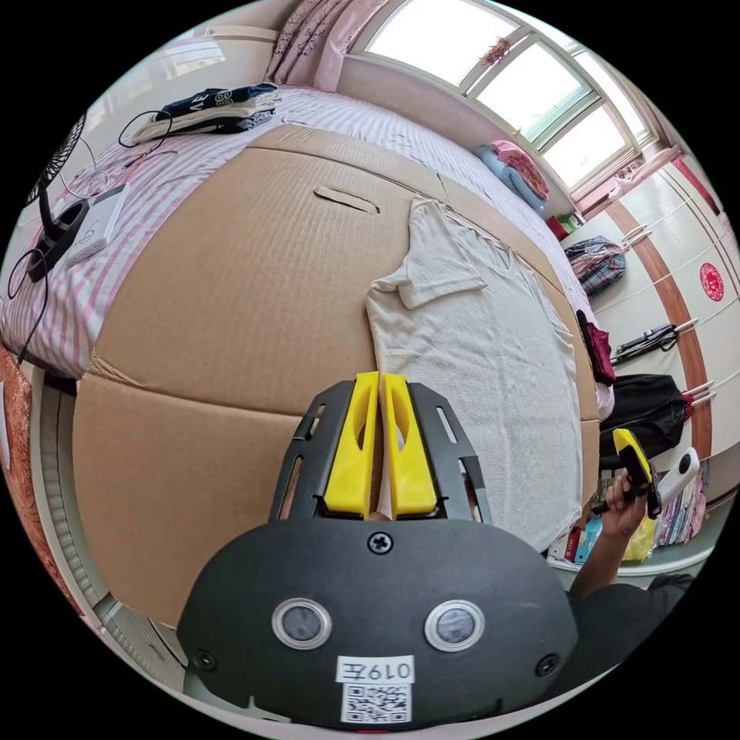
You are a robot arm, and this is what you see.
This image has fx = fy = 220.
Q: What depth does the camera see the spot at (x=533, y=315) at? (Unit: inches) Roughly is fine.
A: 19 inches.
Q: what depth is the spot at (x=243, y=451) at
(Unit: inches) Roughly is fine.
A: 7 inches.
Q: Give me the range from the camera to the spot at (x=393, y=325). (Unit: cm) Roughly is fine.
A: 27 centimetres.
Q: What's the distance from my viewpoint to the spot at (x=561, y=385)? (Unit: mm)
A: 449 millimetres.
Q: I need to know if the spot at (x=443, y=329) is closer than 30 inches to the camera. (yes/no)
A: Yes.
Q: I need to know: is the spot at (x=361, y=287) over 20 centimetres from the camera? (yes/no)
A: Yes.
